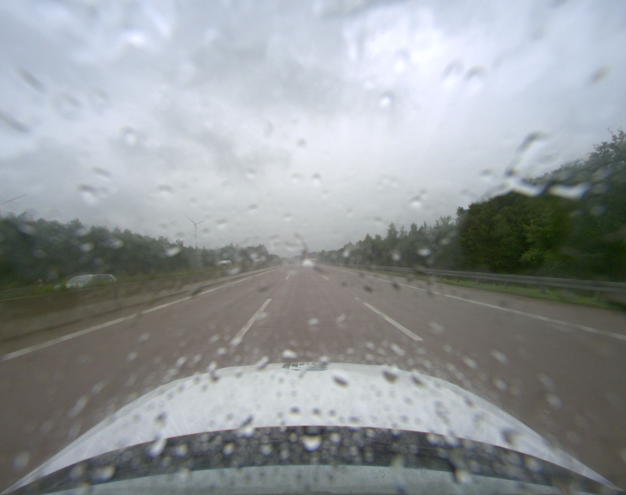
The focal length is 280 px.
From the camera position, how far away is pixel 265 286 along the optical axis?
16362 millimetres

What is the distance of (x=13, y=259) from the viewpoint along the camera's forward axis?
48212 mm

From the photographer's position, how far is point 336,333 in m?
5.76

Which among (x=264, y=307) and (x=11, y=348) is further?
(x=264, y=307)

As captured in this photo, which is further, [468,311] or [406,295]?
[406,295]

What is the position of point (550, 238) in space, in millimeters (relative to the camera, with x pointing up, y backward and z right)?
(844, -28271, 23236)

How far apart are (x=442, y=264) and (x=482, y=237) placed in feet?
39.5

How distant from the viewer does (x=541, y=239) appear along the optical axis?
27135 millimetres

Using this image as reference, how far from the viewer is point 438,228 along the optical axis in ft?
191

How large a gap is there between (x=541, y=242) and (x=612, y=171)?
7.38m

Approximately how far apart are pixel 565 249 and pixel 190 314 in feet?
103

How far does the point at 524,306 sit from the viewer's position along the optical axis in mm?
8947

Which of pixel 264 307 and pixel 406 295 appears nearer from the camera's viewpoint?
pixel 264 307

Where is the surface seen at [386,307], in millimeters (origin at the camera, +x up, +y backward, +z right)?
(-1878, -8781, 2319)

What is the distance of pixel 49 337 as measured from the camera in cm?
539

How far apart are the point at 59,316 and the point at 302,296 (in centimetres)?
782

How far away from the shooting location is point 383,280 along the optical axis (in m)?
20.5

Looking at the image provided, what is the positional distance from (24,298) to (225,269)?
16929 millimetres

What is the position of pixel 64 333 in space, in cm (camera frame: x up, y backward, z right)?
(-186, -572, -543)

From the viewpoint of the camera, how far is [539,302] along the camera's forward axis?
9.49 m

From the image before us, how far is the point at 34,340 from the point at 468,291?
577 inches

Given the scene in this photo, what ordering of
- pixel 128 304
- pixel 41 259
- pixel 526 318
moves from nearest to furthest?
pixel 526 318 → pixel 128 304 → pixel 41 259

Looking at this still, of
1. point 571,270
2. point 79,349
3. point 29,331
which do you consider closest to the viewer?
point 79,349
